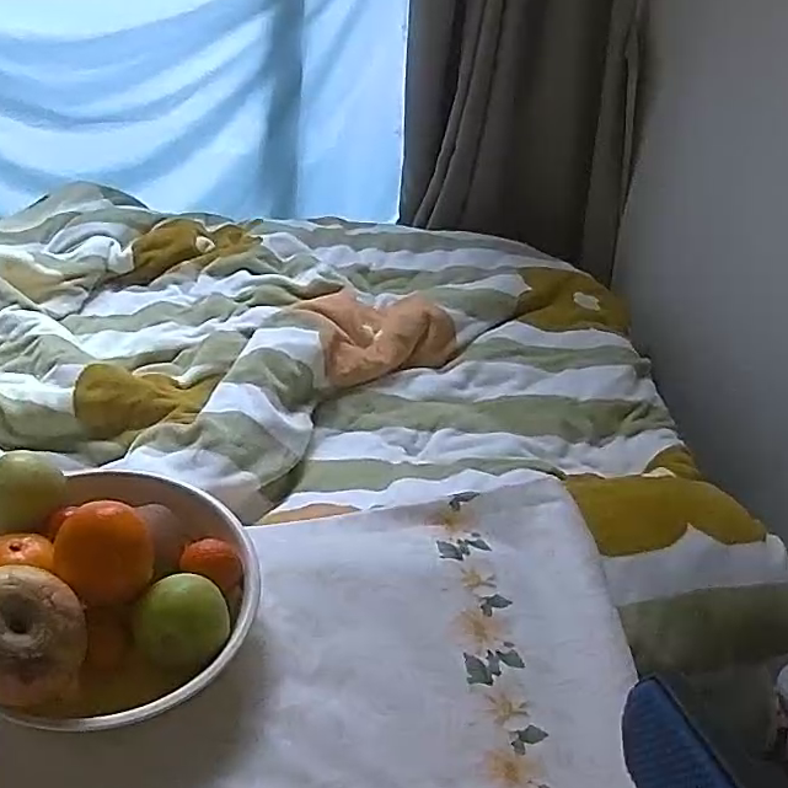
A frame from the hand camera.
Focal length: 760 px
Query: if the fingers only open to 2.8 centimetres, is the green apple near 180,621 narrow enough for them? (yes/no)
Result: No.
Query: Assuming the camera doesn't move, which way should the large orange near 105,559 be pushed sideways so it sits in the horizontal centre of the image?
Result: Right.
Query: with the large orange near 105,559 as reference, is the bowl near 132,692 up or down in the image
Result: Down.
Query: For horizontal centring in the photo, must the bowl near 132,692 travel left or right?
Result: Right.
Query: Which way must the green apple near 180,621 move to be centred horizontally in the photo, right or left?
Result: Right.
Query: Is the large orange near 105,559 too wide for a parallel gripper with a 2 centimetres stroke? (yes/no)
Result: Yes.
